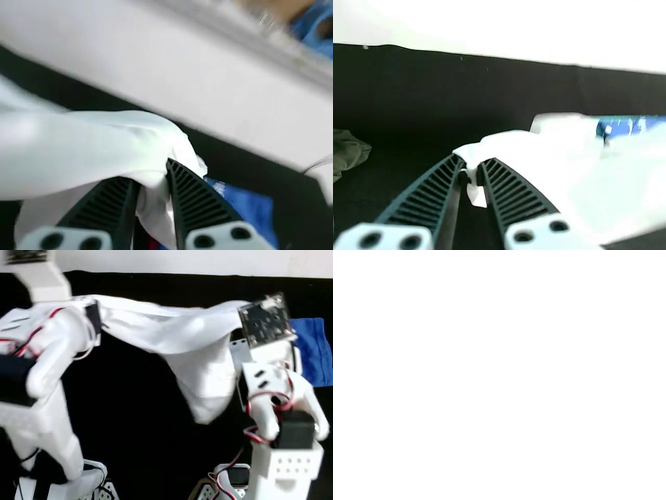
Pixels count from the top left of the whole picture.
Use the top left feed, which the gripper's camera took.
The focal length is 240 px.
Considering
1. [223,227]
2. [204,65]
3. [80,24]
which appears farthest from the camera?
[204,65]

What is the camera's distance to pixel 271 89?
1.858 ft

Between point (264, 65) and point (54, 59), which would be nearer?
point (54, 59)

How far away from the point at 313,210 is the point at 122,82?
1.642 ft

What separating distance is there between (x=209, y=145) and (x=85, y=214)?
468mm

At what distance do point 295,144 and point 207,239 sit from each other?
0.65 meters

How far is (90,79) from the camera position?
1.596 ft

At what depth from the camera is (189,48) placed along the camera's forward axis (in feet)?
1.66

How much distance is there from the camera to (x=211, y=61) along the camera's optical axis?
0.53m

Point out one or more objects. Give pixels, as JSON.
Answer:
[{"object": "blue fabric shirt", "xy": [244, 205]}]

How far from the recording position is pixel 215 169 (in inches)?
19.46

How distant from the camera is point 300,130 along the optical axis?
2.026 ft

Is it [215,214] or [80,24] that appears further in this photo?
[80,24]

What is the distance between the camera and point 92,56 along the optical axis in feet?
1.53

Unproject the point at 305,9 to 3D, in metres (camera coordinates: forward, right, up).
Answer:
(0.577, 0.346, 0.273)

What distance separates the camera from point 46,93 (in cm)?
40.6

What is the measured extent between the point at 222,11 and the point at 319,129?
1.336 feet

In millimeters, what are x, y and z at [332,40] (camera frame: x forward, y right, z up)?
(592, 423, 204)
